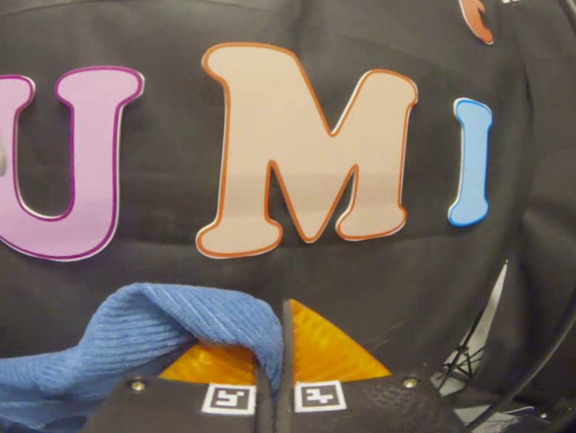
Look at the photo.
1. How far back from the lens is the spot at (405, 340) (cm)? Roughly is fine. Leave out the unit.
53
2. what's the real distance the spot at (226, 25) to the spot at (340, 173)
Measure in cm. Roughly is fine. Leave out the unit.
28
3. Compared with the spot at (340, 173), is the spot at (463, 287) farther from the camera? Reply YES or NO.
YES
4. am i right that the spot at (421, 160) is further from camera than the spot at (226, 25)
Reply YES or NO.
YES
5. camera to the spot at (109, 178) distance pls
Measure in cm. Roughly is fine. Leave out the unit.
30
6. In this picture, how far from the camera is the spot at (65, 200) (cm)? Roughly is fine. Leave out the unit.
29
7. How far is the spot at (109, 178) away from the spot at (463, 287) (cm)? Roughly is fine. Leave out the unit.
74
